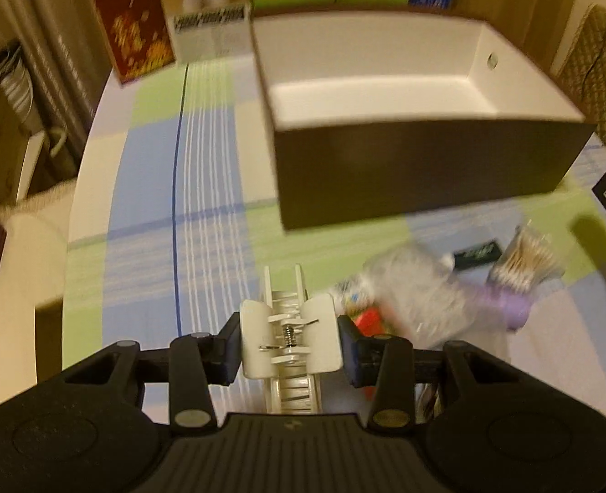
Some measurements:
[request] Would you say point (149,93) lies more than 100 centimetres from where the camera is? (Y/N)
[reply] N
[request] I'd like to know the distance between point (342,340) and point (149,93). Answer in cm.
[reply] About 47.3 centimetres apart.
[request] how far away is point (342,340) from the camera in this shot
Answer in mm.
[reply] Roughly 128 millimetres.
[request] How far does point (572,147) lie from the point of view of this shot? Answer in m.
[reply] Roughly 0.265 metres.
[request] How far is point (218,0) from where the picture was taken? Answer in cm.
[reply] 39.3 centimetres from the camera.
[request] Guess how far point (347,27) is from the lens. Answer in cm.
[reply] Its depth is about 36.7 centimetres.
